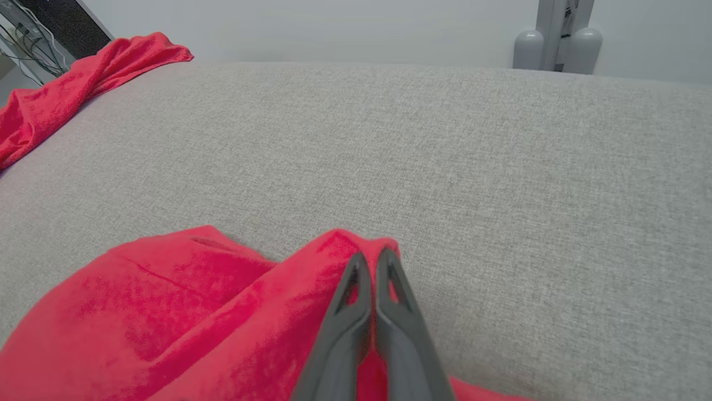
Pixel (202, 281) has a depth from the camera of 6.5 inches.
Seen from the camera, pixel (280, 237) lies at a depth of 8.0 inches.
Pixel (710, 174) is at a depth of 6.6 inches.
